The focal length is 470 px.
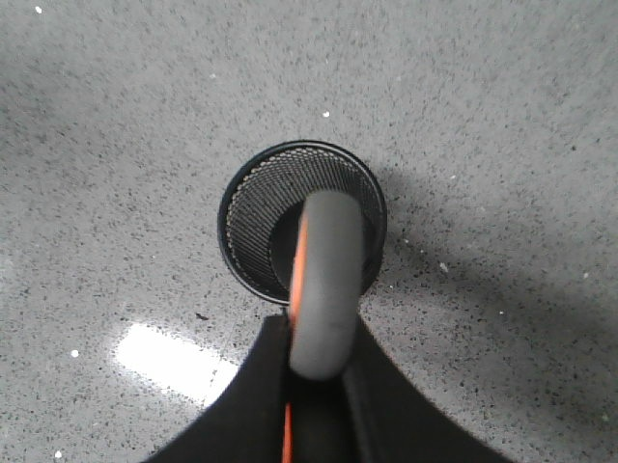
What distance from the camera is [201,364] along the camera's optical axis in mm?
325

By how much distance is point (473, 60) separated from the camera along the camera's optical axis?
0.349 metres

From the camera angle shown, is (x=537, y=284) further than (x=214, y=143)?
No

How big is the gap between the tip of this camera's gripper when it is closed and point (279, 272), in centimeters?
20.9

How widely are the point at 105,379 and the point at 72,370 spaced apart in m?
0.026

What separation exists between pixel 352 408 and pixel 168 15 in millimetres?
404

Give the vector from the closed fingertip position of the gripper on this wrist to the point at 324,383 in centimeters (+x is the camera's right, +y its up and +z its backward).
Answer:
(0.2, 0.2, 2.9)

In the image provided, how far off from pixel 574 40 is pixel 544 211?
130mm

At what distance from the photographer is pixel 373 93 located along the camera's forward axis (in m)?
0.355

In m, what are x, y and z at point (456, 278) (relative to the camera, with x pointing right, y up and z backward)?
(0.095, -0.038, -0.313)

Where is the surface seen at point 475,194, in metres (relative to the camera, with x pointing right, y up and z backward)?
(0.111, 0.019, -0.325)

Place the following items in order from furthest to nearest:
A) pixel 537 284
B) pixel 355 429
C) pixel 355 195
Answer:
pixel 537 284 → pixel 355 195 → pixel 355 429

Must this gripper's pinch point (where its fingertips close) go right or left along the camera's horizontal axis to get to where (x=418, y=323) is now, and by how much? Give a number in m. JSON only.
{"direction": "right", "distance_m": 0.069}

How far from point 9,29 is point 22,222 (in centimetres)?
18.3

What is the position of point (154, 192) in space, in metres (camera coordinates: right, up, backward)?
(-0.121, 0.022, -0.362)

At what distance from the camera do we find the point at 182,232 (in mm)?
351

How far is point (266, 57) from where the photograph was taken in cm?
37.6

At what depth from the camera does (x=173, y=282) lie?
1.123 ft

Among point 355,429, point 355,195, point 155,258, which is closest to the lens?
point 355,429

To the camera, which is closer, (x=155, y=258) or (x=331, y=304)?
(x=331, y=304)

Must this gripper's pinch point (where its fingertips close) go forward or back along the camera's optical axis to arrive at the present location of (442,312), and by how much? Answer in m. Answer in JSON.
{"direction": "forward", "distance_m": 0.192}

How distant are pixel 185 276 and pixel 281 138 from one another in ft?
0.406

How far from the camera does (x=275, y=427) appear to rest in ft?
0.229

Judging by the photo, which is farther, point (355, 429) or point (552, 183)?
point (552, 183)

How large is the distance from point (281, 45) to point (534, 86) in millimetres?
191

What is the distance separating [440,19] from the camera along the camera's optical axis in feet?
1.188

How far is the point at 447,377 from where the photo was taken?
0.982 feet
